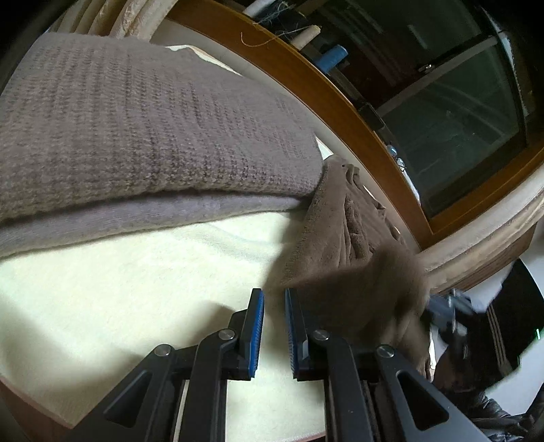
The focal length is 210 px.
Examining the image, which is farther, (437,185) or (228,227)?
(437,185)

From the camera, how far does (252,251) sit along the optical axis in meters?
0.18

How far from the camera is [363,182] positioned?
76.6 centimetres

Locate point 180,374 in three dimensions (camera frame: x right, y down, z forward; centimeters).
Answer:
(-3.6, 5.3, 6.2)

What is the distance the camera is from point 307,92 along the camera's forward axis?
1.725 ft

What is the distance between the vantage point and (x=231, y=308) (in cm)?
14.0

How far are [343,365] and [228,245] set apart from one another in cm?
12.7

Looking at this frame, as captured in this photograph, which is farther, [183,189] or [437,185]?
[437,185]

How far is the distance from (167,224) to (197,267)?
37 mm

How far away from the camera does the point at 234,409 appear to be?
0.323ft

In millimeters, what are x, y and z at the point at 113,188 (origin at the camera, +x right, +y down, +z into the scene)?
(-87, -26, 87)

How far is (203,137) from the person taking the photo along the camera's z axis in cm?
13.2

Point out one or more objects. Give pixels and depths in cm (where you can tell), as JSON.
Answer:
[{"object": "folded grey knit sweater", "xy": [136, 130]}, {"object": "brown garment", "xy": [357, 259]}, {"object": "cream cloth", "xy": [136, 288], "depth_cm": 10.2}]

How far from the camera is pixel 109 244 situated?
0.10m

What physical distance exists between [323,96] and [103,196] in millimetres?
651

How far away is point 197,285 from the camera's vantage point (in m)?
0.13

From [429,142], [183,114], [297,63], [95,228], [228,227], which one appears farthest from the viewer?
[429,142]

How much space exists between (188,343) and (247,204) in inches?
5.02
